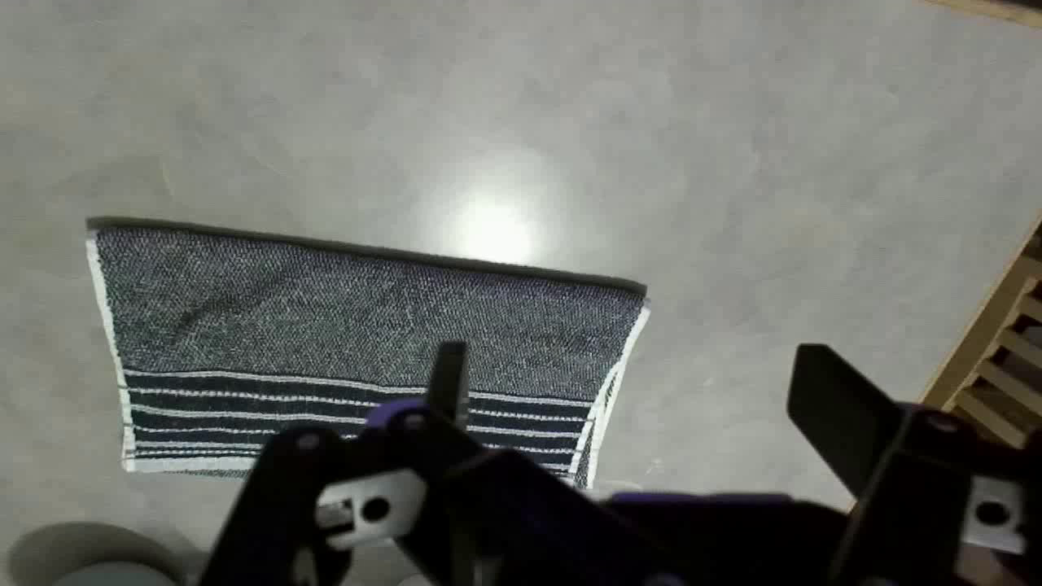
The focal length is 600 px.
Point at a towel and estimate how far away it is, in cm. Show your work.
Pixel: (358, 309)
Endpoints: (109, 343), (617, 385)
Size in pixels = √((617 - 109)² + (385 - 343)²) = 510 px
Real size ≈ 41.8 cm
Depth = focal length · real size / size in pixels = 600 · 41.8 / 510 = 49.2 cm
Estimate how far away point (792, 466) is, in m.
0.652
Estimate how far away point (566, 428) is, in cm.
56.4
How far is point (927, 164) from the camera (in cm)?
48.0
